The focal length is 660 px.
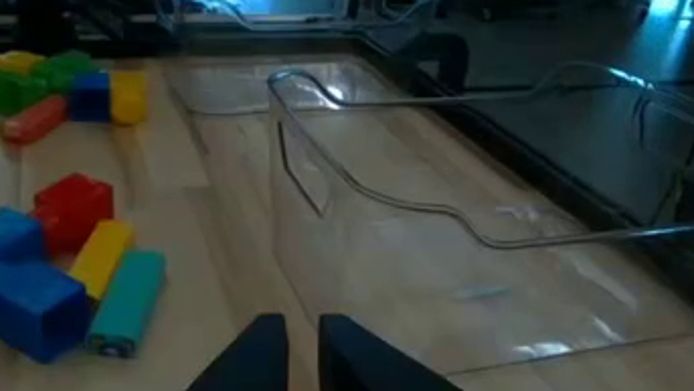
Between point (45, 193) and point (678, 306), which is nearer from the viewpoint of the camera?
point (45, 193)

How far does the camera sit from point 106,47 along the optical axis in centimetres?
69.7

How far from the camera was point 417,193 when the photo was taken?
1.673ft

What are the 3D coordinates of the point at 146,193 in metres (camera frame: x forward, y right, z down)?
(0.453, -0.143, -0.002)

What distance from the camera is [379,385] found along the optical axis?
3.10 inches

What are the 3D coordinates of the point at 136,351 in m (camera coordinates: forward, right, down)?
(0.314, -0.105, 0.078)

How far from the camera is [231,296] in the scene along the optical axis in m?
0.366

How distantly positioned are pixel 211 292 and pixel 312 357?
7.3 centimetres

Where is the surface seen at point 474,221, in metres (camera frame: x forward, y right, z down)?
(0.483, 0.087, 0.019)

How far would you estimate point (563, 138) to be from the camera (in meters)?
0.584

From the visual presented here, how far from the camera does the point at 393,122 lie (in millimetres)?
630

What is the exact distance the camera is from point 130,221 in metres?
0.418

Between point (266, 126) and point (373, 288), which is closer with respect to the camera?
point (373, 288)

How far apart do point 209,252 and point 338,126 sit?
0.241 m

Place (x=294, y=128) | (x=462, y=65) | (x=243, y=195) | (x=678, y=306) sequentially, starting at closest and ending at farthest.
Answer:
(x=294, y=128), (x=678, y=306), (x=243, y=195), (x=462, y=65)

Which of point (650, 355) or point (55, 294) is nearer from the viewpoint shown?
point (55, 294)

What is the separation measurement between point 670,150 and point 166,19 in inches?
21.33

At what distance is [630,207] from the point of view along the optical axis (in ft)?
1.590

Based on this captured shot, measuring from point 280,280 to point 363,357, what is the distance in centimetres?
30.4

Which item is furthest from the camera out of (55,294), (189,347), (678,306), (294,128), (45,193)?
(678,306)

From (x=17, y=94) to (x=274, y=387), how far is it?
53.8 cm

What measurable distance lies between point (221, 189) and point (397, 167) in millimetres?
150

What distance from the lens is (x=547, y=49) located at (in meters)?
4.219
